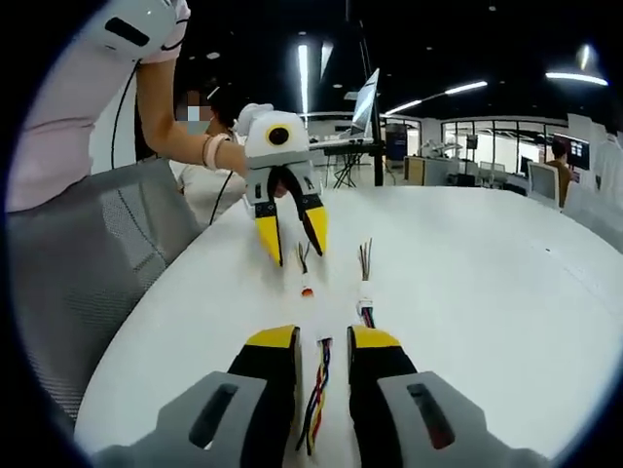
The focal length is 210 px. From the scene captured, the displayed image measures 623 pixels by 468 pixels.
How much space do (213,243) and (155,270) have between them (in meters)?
0.107

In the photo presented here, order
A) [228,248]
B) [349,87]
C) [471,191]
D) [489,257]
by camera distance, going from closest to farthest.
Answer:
[489,257], [228,248], [471,191], [349,87]

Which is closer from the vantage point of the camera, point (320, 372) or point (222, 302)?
point (320, 372)

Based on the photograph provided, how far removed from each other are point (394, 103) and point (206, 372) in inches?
255.94

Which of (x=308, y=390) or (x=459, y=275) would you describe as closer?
(x=308, y=390)

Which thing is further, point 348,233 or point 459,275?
point 348,233

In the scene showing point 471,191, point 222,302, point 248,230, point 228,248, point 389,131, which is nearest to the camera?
point 222,302

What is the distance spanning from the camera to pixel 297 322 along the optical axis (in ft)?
0.484

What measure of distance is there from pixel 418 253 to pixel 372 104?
1.659ft

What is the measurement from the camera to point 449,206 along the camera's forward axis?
414mm

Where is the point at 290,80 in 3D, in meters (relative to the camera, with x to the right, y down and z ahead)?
(-0.584, -3.318, 3.378)

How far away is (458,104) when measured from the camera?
12.576ft

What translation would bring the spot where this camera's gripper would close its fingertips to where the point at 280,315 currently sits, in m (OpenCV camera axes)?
(-0.041, 0.007, 0.028)

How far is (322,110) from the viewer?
5315 millimetres

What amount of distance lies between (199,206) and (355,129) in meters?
0.628

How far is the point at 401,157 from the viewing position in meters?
5.197

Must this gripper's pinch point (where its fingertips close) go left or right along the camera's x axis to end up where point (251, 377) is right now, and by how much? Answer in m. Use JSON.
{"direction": "left", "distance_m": 0.037}

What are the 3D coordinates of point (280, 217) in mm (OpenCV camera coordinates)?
(-72, -38, 389)

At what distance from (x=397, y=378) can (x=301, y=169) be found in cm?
23.0

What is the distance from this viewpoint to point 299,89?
3.839 meters

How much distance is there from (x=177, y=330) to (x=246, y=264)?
0.116 meters

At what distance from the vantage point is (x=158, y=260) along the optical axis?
223 millimetres

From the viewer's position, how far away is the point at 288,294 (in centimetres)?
17.9

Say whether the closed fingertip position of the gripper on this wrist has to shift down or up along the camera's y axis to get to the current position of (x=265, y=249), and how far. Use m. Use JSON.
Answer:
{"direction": "up", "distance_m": 0.041}

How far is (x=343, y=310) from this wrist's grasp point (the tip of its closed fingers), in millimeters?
31

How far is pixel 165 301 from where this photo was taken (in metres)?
0.163

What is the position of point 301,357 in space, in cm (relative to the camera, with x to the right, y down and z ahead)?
(-1.1, 7.7, 11.7)
